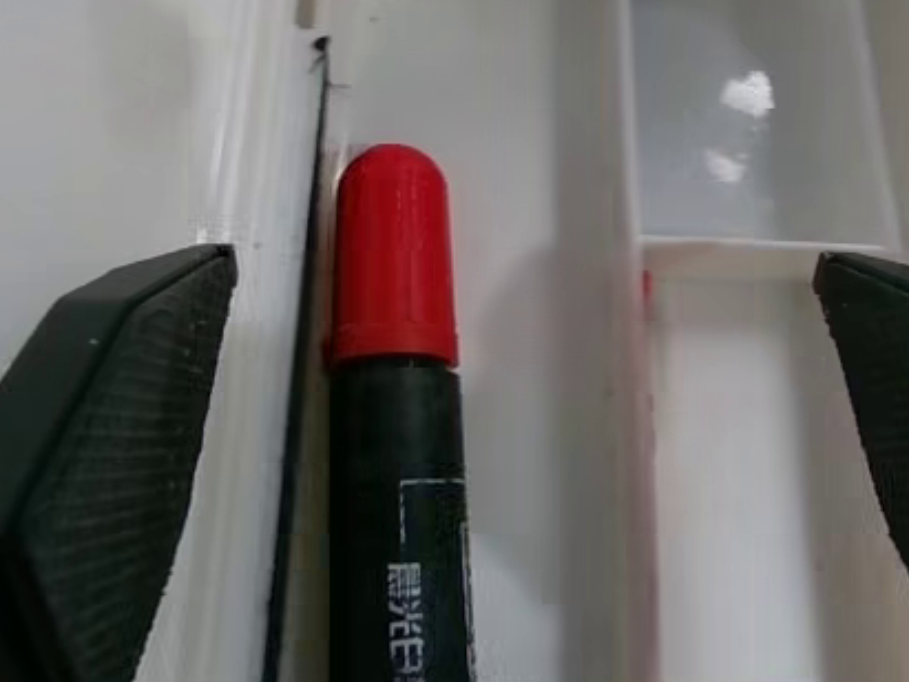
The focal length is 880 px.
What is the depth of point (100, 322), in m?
0.074
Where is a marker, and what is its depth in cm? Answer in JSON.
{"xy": [396, 439], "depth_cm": 11.6}
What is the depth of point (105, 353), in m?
0.070
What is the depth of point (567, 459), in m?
0.127
